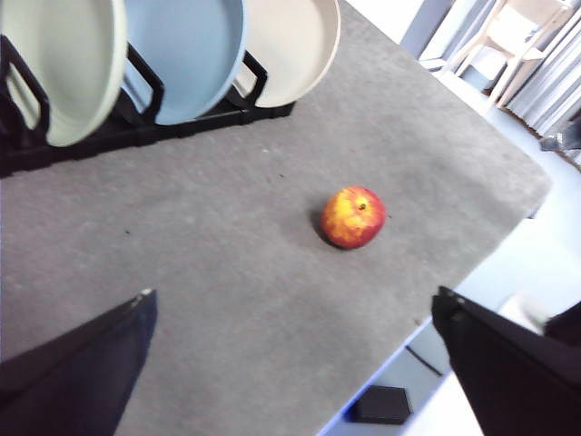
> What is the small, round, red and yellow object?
It looks like an apple.
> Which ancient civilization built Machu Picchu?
The Inca
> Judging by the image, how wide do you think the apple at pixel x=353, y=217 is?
7.8 centimetres
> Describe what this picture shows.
A gripper's two dark fingers reach over a grey tabletop holding a round red and yellow fruit and a black rack of pastel plates.
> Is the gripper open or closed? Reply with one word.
Open
